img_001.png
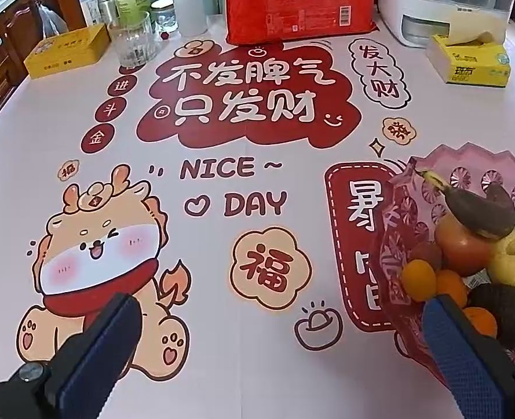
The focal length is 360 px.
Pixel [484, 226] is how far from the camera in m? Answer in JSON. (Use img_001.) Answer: {"value_m": 0.254}
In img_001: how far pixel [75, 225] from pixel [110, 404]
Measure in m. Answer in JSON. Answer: {"value_m": 0.220}
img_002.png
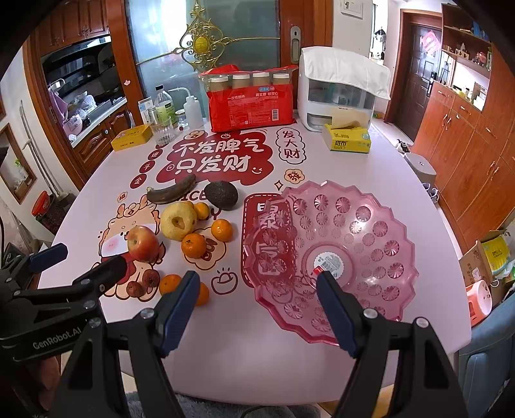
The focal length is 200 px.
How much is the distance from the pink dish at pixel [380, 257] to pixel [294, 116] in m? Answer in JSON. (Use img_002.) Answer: {"value_m": 0.604}
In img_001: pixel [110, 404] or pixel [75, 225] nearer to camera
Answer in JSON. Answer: {"value": "pixel [110, 404]"}
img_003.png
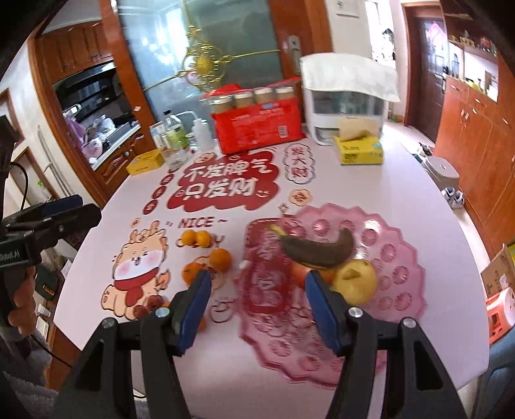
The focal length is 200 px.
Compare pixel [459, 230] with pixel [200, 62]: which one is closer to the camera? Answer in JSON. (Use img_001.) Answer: {"value": "pixel [459, 230]"}
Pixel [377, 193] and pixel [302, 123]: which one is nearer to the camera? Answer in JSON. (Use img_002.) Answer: {"value": "pixel [377, 193]"}
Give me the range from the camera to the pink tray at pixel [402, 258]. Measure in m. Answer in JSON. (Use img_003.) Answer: {"value_m": 0.237}
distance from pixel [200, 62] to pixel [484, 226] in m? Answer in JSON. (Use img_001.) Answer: {"value_m": 0.522}
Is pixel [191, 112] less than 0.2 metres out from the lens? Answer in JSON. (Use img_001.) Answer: {"value": false}
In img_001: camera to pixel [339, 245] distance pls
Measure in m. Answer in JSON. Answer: {"value_m": 0.363}
